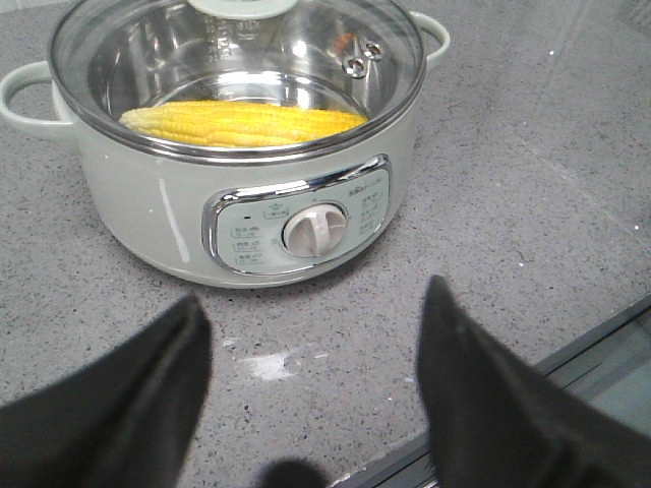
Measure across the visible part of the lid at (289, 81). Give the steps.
Real size ~ 21.1 cm
Edge pixels: (55, 81), (421, 81)
Size in pixels = 421 - 55 = 366 px
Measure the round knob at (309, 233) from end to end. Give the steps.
Real size ~ 3.9 cm
Edge pixels: (284, 242), (346, 221)
Size in pixels = sqrt((346 - 284)**2 + (242 - 221)**2) = 65 px
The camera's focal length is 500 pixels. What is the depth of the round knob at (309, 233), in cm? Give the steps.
Depth = focal length * real size / size in pixels = 500 * 3.9 / 65 = 30.0 cm
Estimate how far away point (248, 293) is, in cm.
35.8
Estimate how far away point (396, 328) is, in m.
0.346
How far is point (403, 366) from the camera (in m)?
0.327
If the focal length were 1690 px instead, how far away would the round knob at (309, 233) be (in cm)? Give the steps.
Depth = focal length * real size / size in pixels = 1690 * 3.9 / 65 = 101.4 cm
